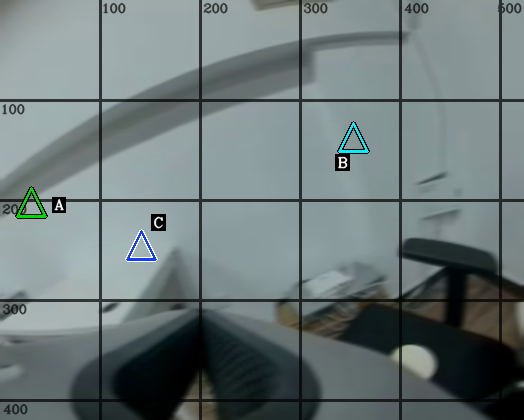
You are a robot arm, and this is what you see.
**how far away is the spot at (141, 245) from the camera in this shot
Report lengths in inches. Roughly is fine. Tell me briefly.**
I'd say 35 inches.

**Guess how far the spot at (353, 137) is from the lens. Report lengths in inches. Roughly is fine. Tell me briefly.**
Approximately 38 inches.

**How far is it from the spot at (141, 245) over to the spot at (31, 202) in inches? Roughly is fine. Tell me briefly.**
roughly 32 inches

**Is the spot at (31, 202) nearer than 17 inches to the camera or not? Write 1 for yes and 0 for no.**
0

